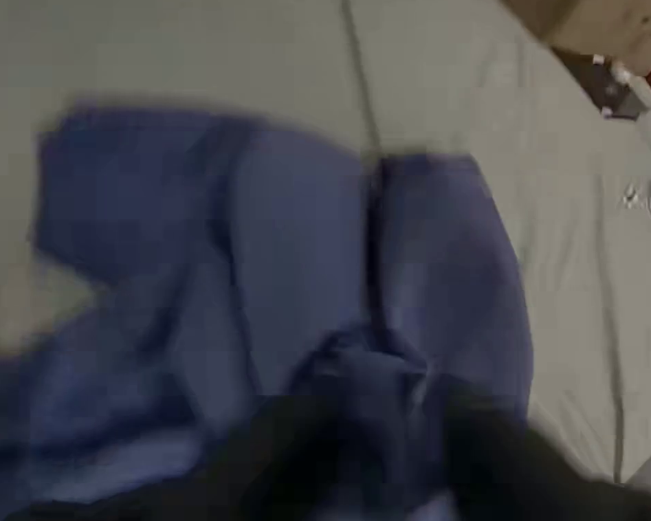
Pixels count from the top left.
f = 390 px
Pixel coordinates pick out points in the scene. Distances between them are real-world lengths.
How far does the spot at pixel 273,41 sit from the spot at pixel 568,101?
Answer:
398 millimetres
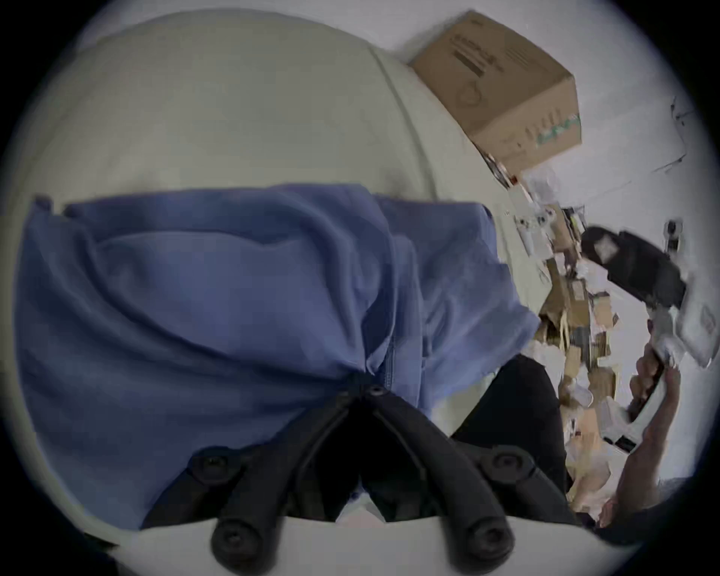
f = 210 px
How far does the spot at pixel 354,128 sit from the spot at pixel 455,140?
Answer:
368 millimetres
